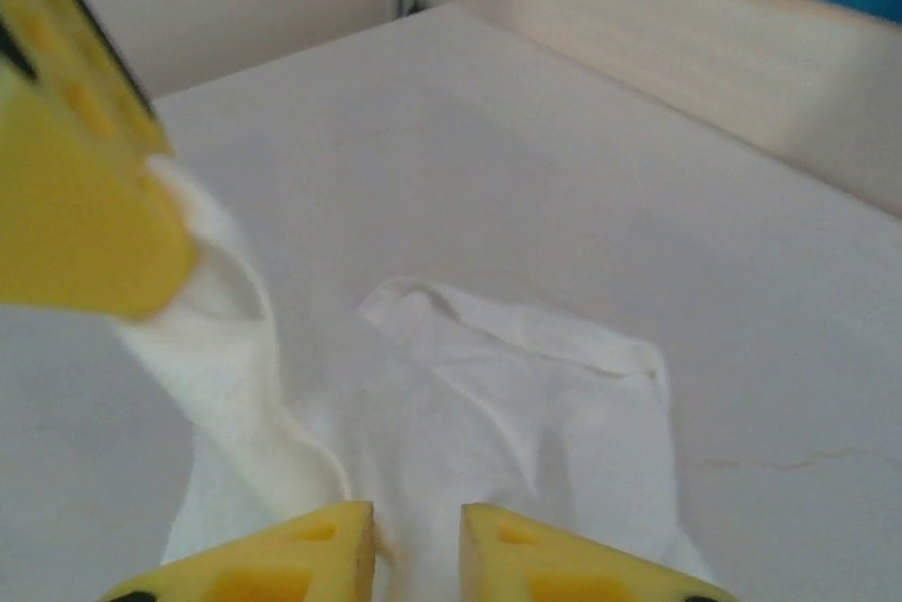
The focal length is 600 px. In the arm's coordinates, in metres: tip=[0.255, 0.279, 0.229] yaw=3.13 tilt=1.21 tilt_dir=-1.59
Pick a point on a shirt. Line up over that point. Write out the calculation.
Shirt: pixel (535, 408)
Spot straight below the gripper: below the picture
Gap right in the picture ≈ 0.075 m
Gap up in the picture ≈ 0.164 m
Picture right, in the arm's axes = (cos(yaw), sin(yaw)) = (cos(3.13), sin(3.13)) = (-1.000, 0.012)
Picture up, in the arm's axes = (-sin(yaw), cos(yaw)) = (-0.012, -1.000)
Move = gap right · picture right + gap up · picture up = 0.075 · (-1.000, 0.012) + 0.164 · (-0.012, -1.000) = (-0.077, -0.163) m
Target = tip + move = (0.255, 0.279) + (-0.077, -0.163) = (0.178, 0.116) m
Length of the move = √((-0.077)² + (-0.163)²) = 0.180 m
Lined up before the move (within 0.02 m)? 0.180 ≥ 0.02, so no
